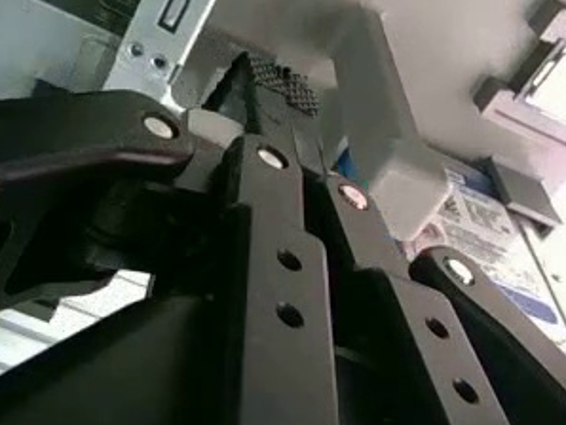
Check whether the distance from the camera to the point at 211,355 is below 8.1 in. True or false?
True
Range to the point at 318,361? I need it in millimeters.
84
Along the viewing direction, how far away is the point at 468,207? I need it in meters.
0.373
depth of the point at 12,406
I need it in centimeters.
6.9
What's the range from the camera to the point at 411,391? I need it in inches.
3.6
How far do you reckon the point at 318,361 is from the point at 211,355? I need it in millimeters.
12
